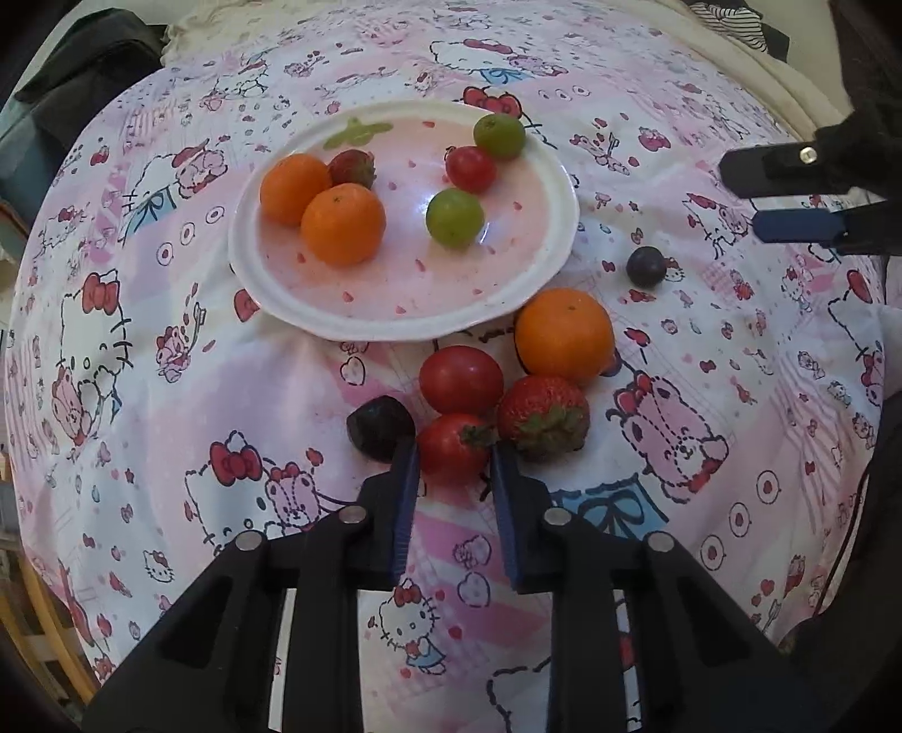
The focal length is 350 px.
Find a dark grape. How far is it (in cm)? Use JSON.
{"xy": [381, 429], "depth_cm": 12.6}
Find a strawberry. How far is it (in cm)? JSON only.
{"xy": [352, 168], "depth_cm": 17.6}
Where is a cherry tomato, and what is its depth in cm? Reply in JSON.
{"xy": [451, 445], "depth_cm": 11.4}
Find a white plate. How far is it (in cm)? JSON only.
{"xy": [395, 322], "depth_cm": 14.4}
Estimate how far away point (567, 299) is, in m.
0.137
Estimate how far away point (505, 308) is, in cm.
14.2
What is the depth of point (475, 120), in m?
0.203
